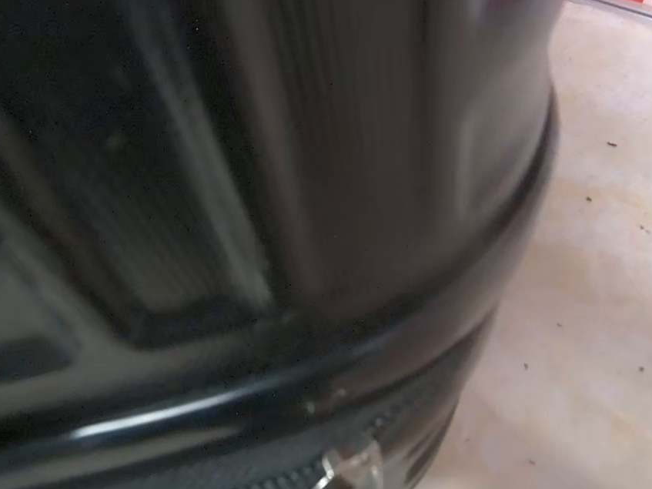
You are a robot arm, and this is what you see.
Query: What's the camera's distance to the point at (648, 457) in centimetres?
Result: 16.9 centimetres
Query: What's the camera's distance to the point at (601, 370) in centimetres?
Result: 19.0 centimetres
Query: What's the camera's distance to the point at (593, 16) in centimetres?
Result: 35.8 centimetres
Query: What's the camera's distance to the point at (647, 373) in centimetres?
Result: 18.8 centimetres
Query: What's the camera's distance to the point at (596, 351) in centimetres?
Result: 19.5 centimetres
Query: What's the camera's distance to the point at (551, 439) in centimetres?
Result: 17.6 centimetres
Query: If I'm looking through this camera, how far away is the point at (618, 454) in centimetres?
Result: 17.1 centimetres
